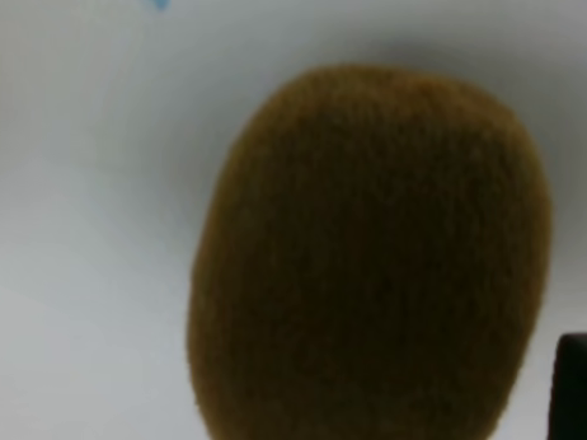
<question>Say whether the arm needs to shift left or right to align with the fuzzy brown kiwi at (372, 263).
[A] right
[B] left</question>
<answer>A</answer>
